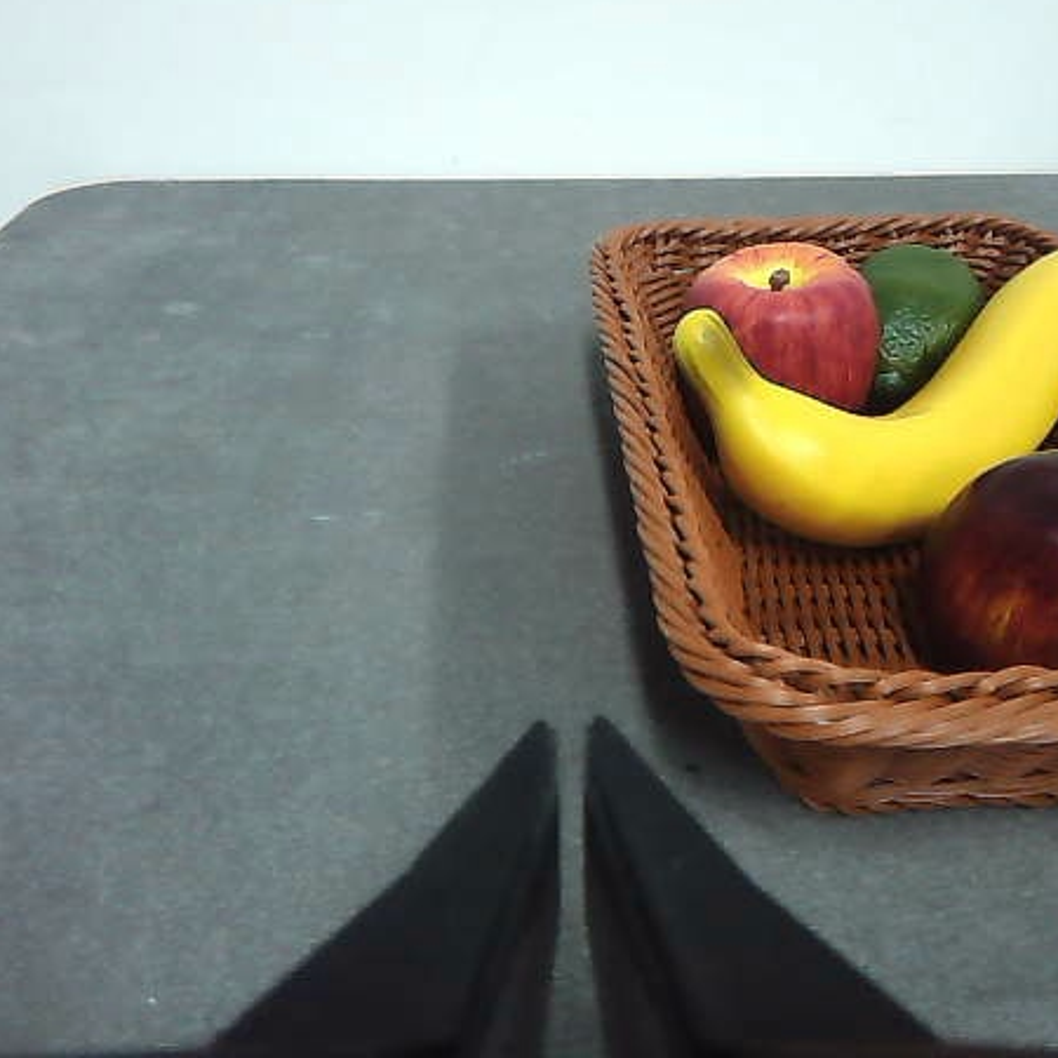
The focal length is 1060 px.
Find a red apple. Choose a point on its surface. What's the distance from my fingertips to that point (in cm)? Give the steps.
Where the fingertips would meet: at (581, 751), depth ≈ 12.3 cm
Red apple: at (798, 311), depth ≈ 34.3 cm
Ahead = object depth - fingertip depth = 34.3 - 12.3 = 22.0 cm
Right of the fingertips ≈ 7.1 cm
Down from the fingertips ≈ -8.9 cm
Straight-line distance = √(ahead² + right² + down²) = √(22.0² + 7.1² + (-8.9)²) = 24.8 cm
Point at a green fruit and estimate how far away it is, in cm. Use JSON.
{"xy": [927, 295], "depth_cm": 38.8}
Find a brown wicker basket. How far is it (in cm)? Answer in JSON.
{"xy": [781, 624], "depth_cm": 30.8}
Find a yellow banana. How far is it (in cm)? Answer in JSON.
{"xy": [840, 476], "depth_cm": 30.5}
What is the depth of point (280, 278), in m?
0.55
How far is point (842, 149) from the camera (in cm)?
70.1
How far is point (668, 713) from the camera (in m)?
0.29
